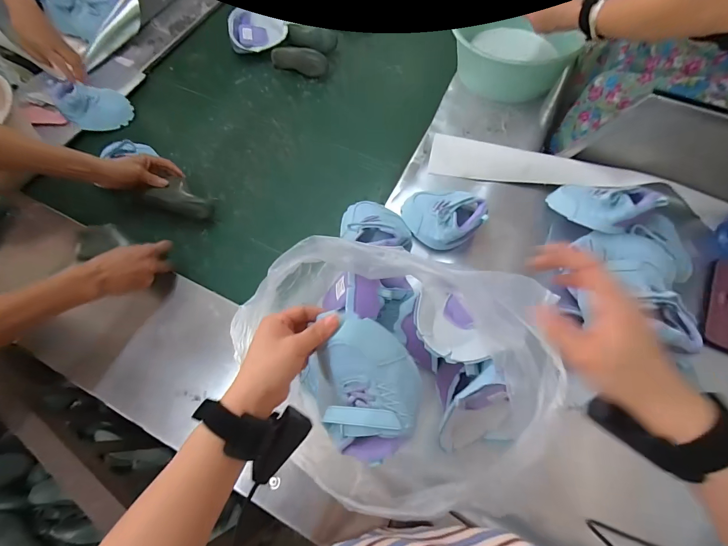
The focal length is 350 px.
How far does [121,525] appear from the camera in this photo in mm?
270

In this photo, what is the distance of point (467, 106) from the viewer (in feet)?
2.737

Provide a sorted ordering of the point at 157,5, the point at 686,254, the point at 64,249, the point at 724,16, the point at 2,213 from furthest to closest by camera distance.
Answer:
the point at 157,5, the point at 64,249, the point at 2,213, the point at 686,254, the point at 724,16

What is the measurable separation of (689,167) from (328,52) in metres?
0.839

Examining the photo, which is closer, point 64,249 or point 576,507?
point 576,507

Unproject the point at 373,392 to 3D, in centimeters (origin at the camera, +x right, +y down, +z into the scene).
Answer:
(1.0, 12.3, 35.8)

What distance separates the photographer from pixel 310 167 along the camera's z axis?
32.76 inches

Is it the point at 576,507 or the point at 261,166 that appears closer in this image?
the point at 576,507

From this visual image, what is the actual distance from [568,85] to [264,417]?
107.3 cm

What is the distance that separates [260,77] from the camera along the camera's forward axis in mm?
928

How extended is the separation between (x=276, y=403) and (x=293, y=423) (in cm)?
3.1

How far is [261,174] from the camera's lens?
2.675ft

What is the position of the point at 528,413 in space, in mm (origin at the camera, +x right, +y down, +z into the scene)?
(183, 157, 390)

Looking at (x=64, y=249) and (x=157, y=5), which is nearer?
(x=64, y=249)

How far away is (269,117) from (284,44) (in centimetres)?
24.1

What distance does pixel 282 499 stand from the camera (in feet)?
1.724

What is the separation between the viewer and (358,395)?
36.2cm

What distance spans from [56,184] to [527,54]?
3.896ft

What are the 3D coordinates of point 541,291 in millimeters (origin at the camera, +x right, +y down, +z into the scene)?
(200, 20, 393)

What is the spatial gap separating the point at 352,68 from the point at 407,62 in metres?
0.148

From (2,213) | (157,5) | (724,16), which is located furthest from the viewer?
(157,5)

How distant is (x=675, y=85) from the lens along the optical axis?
593 mm

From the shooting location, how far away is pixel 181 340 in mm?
630
